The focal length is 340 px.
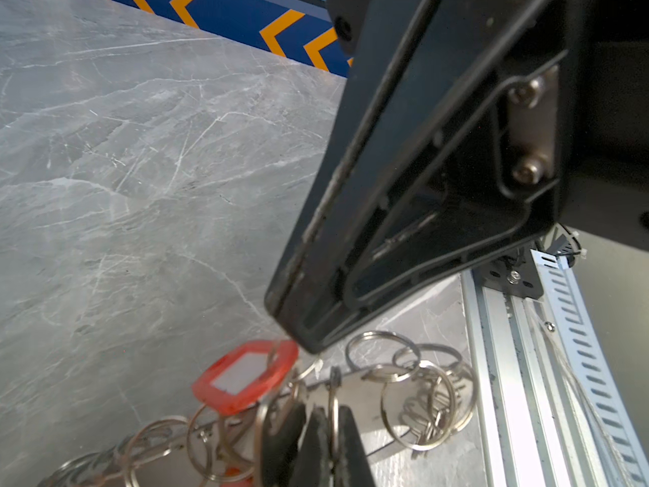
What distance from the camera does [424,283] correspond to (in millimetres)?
87

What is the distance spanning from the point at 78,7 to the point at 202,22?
18.3cm

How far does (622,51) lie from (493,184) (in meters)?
0.034

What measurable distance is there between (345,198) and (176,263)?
0.238 meters

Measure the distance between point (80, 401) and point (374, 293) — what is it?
0.688ft

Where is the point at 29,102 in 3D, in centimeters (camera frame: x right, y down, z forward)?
(-30.1, -13.5, 34.9)

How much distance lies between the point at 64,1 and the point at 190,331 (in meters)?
0.559

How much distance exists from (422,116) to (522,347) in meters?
0.303

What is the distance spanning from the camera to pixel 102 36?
18.28 inches

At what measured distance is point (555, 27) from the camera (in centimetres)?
5.9

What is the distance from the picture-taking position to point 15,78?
369 mm

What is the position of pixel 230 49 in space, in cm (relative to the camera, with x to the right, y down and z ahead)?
(-14.6, -28.5, 52.6)

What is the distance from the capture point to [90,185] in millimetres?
300

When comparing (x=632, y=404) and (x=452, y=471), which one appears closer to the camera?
(x=452, y=471)

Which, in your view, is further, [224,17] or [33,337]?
[224,17]

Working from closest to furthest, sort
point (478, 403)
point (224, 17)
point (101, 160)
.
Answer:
point (478, 403)
point (101, 160)
point (224, 17)

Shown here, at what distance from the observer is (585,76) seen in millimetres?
71

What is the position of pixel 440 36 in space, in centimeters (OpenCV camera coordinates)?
(2.3, -3.8, 6.4)

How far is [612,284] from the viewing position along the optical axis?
375 millimetres

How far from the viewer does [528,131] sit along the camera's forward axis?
0.250ft

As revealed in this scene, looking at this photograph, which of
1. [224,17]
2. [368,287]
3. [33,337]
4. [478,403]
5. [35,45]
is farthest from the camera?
[224,17]

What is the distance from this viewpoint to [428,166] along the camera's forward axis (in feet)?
0.215

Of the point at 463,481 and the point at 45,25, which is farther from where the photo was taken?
the point at 45,25
